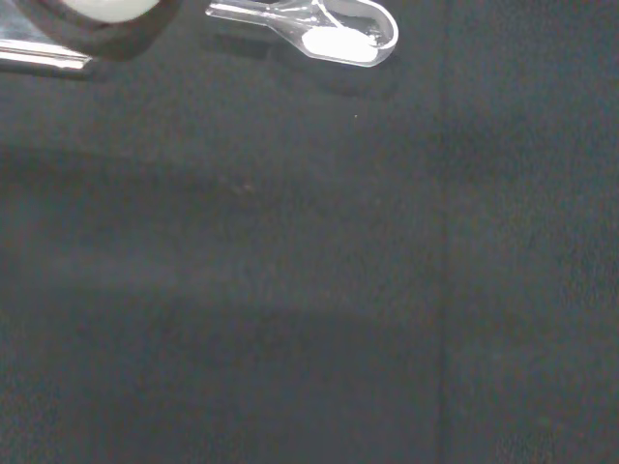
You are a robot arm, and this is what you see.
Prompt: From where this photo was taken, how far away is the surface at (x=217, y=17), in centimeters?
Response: 34.8 cm

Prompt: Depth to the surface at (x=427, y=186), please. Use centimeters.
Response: 30.2 cm

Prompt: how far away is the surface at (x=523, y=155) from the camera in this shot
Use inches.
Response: 12.4 in

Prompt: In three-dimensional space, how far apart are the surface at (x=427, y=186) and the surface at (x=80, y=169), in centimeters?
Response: 17.4 cm

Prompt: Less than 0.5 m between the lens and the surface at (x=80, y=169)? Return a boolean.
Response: true

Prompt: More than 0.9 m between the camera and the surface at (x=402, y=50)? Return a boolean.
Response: false

